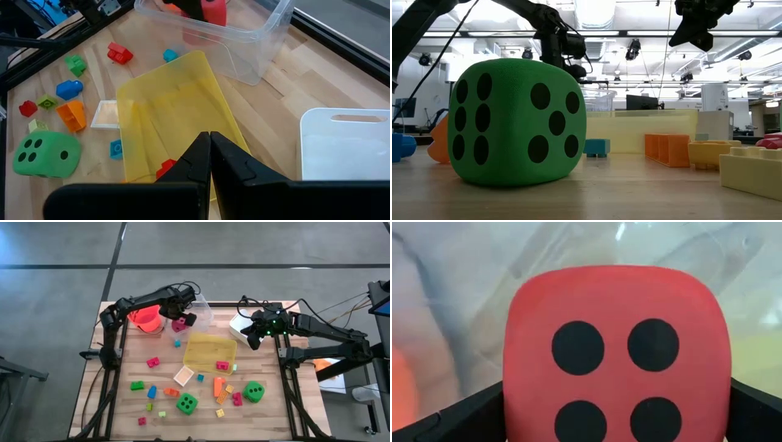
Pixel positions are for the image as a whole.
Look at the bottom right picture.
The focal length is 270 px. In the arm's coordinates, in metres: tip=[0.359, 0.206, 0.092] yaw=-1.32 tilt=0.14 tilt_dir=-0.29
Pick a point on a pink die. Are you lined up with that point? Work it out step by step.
Pink die: pixel (617, 372)
Where the gripper would land: (614, 389)
Error right in the image ≈ -0.004 m
Error up in the image ≈ 0.017 m
Image right, in the arm's axes = (cos(yaw), sin(yaw)) = (cos(-1.32), sin(-1.32)) = (0.248, -0.969)
Image up, in the arm's axes = (-sin(yaw), cos(yaw)) = (0.969, 0.248)
Move = error right × image right + error up × image up = -0.004 × (0.248, -0.969) + 0.017 × (0.969, 0.248) = (0.015, 0.008) m
Goal = tip + move = (0.359, 0.206) + (0.015, 0.008) = (0.374, 0.214) m
Distance to move = √(0.015² + 0.008²) = 0.017 m
Lined up (within 0.02 m)? 0.017 < 0.02, so yes
